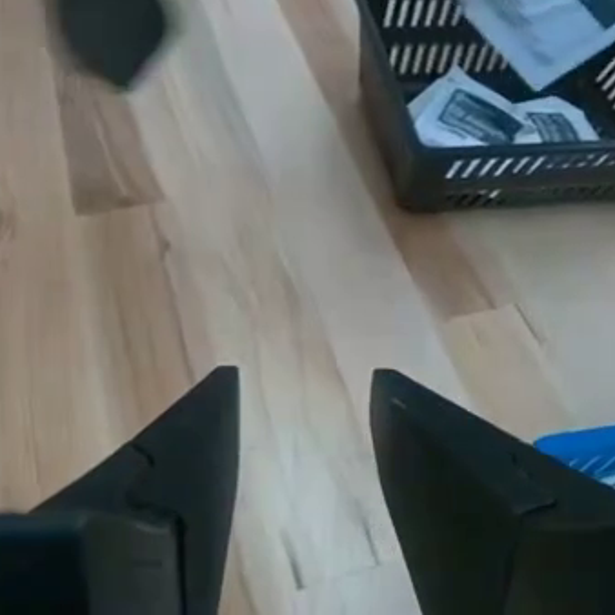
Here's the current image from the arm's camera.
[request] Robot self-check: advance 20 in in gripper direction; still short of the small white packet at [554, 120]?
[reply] No
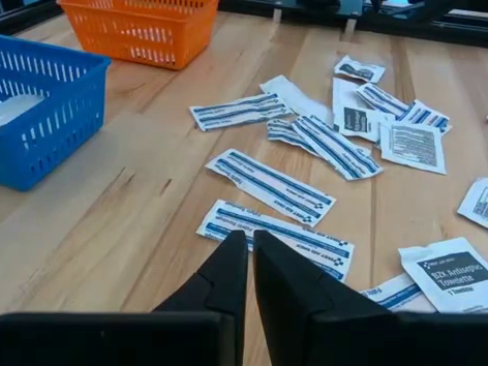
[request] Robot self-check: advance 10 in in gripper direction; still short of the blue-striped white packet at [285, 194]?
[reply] No
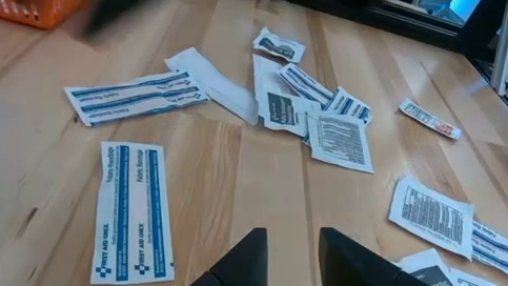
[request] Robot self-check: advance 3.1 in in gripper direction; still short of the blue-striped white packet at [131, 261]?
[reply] No
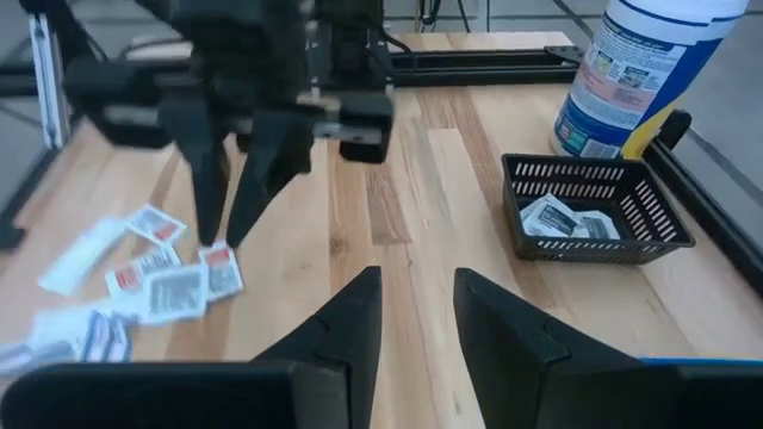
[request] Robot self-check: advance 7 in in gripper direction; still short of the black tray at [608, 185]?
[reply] Yes
